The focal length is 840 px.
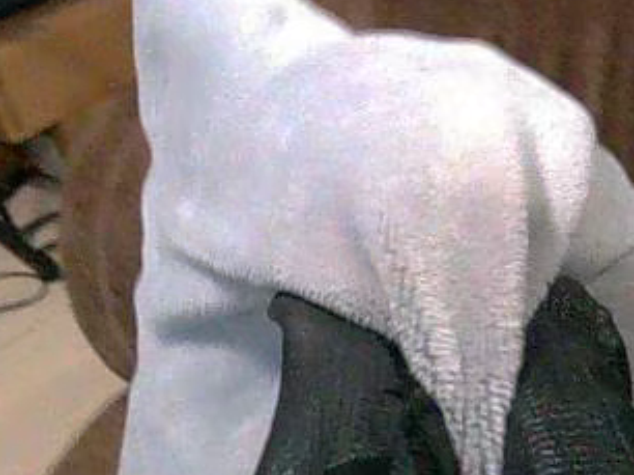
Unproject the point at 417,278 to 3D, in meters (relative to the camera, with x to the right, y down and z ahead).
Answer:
(0.009, 0.004, 0.072)

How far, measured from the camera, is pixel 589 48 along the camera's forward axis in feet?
2.132

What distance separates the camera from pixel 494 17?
0.697m

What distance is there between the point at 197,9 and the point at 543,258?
0.315ft

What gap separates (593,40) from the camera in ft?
2.125

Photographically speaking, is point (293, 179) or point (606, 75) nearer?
point (293, 179)

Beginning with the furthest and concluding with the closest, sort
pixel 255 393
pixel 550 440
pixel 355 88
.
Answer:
pixel 255 393 > pixel 355 88 > pixel 550 440

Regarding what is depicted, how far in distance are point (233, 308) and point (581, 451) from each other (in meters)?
0.061

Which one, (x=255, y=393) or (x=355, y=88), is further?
(x=255, y=393)

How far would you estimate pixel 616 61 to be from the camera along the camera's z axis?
63.5cm

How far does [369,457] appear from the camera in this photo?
0.201 feet

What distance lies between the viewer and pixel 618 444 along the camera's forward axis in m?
0.060

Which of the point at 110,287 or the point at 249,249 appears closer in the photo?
the point at 249,249

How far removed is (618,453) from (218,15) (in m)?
0.106

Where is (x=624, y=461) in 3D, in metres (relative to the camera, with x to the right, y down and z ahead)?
(0.022, 0.016, 0.059)

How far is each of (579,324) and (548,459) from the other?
1.3 cm

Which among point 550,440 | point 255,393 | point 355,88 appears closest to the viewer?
point 550,440

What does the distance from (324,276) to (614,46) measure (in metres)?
0.621

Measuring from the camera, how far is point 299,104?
0.300 ft

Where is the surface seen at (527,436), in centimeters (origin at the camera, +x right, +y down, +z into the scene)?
(1.6, 1.5, 6.3)

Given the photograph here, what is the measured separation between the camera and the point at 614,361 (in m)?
0.067

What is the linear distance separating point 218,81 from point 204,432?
2.07 inches

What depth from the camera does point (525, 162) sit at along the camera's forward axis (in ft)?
0.236
